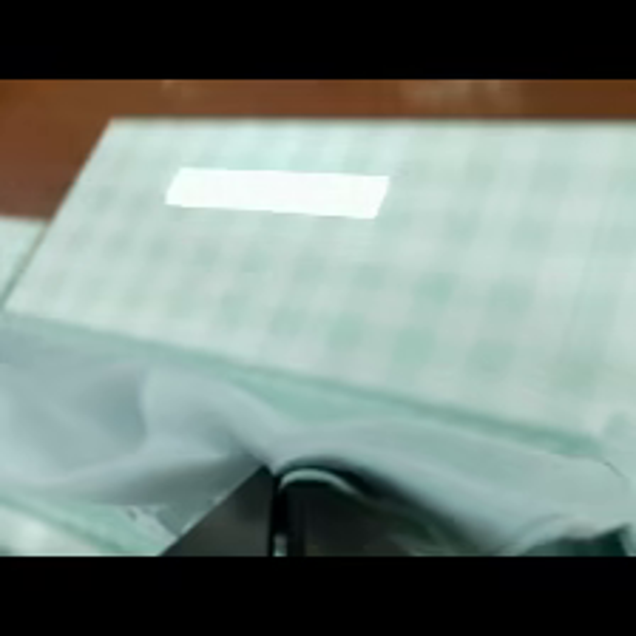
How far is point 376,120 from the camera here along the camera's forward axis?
0.83 m

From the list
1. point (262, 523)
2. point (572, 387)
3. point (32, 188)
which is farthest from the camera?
point (32, 188)

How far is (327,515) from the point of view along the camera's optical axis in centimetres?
15.2

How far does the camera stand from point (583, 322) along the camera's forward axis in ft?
2.01

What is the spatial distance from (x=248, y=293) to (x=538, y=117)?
38.3 cm

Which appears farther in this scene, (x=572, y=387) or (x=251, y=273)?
(x=251, y=273)

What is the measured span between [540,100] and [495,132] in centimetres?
6.0

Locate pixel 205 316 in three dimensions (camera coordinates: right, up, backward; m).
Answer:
(-0.087, 0.047, -0.798)

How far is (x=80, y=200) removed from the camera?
0.99m

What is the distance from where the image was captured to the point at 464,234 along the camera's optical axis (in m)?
0.70

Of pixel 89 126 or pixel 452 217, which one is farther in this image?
pixel 89 126

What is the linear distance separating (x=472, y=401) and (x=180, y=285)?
40.1cm

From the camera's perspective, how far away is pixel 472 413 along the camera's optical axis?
2.018 feet

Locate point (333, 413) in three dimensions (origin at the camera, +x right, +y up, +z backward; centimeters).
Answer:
(5.9, -6.0, -67.2)

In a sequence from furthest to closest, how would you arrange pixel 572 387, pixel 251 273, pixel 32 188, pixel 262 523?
pixel 32 188 → pixel 251 273 → pixel 572 387 → pixel 262 523

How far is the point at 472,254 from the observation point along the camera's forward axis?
69.1 centimetres

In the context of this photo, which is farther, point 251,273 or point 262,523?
point 251,273

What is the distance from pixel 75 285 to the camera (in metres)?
0.91

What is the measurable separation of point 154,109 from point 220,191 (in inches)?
9.48

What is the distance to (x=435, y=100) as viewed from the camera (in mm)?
804

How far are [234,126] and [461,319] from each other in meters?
0.46

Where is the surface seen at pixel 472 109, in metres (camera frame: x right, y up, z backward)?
(0.233, 0.292, -0.775)

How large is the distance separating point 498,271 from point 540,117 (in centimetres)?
20.2
